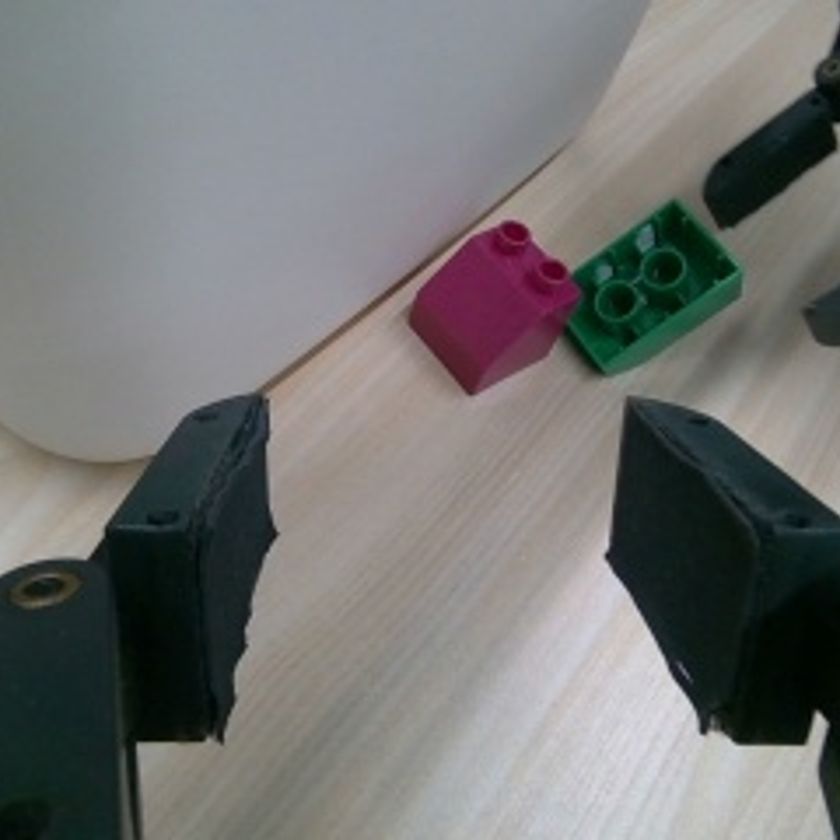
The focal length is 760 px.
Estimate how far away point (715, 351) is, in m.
0.246
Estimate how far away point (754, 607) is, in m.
0.074
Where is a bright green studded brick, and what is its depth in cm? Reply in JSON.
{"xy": [663, 278], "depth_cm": 23.5}
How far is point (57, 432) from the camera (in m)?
0.165
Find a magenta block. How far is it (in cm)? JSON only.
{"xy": [498, 302], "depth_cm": 20.8}
